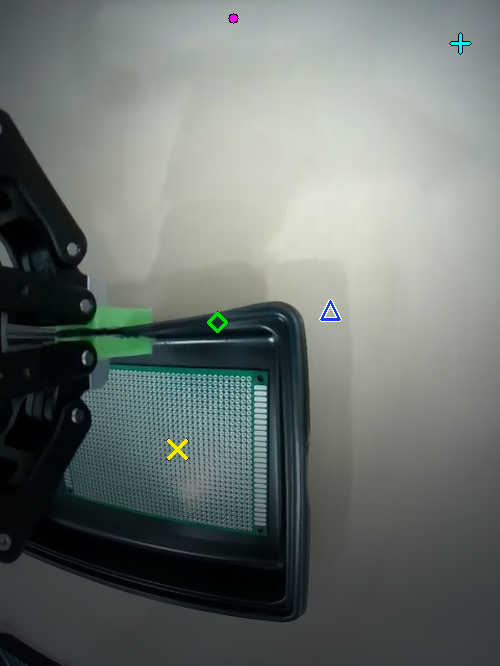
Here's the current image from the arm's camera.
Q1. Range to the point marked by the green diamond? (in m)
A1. 0.125

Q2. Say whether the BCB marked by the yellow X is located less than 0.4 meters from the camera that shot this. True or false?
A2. True.

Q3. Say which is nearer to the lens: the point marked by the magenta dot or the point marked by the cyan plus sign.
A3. point marked by the cyan plus sign

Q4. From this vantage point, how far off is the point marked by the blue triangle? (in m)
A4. 0.148

